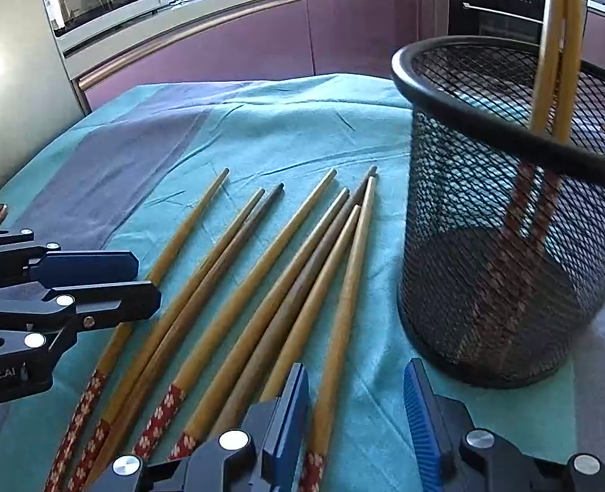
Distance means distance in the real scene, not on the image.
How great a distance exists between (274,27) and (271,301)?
0.941m

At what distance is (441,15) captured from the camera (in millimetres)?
1753

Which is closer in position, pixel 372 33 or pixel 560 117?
pixel 560 117

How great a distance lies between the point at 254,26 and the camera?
795mm

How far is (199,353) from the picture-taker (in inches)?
5.27

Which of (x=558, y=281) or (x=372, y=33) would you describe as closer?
(x=558, y=281)

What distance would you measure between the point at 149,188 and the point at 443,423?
22.6 cm

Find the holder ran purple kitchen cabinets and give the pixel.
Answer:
[258, 35]

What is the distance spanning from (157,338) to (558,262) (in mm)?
147

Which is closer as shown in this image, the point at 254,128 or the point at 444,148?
the point at 444,148

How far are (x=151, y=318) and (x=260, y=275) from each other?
0.181ft

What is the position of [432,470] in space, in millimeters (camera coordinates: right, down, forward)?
(29, 51, 67)

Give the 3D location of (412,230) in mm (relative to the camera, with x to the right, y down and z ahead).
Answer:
(34, -5, 108)

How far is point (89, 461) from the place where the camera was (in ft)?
0.348

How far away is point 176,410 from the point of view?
0.120 meters

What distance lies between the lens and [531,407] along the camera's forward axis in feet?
0.322

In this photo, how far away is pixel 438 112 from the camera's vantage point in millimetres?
62

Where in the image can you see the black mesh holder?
[526,253]

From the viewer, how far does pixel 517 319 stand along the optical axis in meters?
0.083
